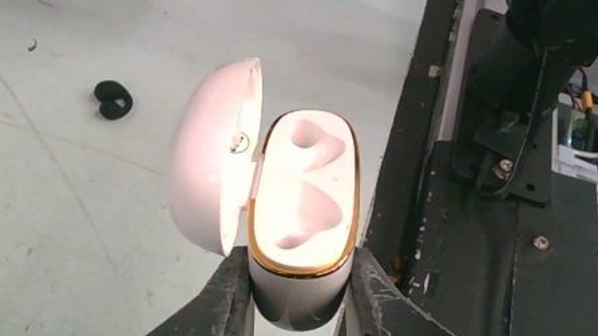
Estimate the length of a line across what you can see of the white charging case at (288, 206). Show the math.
True size ≈ 4.2 cm
Opposite edges: (177, 130), (352, 251)
Apparent size = √((352 − 177)² + (251 − 130)²) = 213 px
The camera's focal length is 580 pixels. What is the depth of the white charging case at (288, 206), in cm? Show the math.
Distance from the camera = focal length × true size ÷ apparent size = 580 × 4.2 ÷ 213 = 11.4 cm
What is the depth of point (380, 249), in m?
0.355
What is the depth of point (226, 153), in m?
0.110
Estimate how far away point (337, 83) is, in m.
0.425
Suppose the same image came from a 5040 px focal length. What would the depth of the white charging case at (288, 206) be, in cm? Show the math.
Distance from the camera = focal length × true size ÷ apparent size = 5040 × 4.2 ÷ 213 = 99.4 cm
